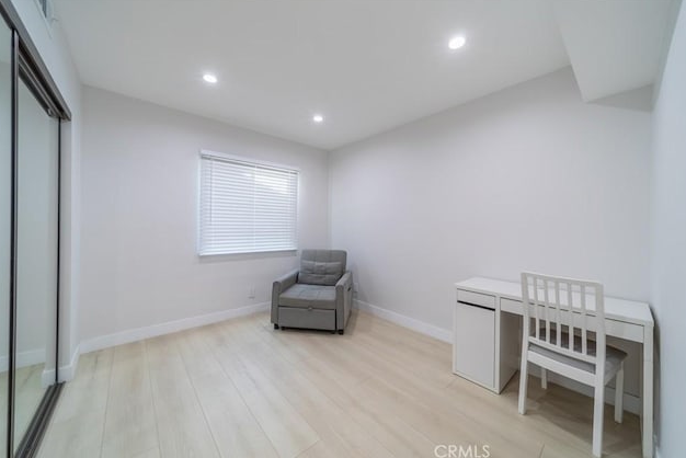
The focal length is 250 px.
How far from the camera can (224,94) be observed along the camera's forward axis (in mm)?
2541

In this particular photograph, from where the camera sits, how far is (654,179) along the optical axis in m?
1.55

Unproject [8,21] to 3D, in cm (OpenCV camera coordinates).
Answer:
(-144, -89, 108)

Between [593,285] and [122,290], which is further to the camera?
[122,290]

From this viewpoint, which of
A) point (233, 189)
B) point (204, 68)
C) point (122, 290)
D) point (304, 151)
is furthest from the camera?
point (304, 151)

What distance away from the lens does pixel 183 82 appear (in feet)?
7.66

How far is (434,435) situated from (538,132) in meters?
2.45

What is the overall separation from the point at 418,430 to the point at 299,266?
2.68 m

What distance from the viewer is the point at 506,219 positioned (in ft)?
7.65

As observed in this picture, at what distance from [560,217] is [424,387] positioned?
1.74 m

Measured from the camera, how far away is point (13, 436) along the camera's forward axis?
1260mm

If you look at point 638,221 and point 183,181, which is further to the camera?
point 183,181

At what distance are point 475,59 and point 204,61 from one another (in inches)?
84.6

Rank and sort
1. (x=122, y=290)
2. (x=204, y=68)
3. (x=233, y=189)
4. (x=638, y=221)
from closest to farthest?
(x=638, y=221) → (x=204, y=68) → (x=122, y=290) → (x=233, y=189)

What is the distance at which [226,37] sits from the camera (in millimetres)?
1765

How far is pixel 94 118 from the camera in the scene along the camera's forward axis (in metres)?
2.42

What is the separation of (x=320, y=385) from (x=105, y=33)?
2987 mm

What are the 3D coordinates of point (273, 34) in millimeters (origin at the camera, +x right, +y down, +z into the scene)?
(-480, -1341, 1731)

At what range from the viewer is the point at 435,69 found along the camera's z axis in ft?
6.83

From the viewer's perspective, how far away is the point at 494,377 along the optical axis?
1954 millimetres

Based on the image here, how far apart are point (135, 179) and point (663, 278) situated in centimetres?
415

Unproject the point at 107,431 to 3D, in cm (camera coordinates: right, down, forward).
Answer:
(-142, 122, 153)

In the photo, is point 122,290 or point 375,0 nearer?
point 375,0
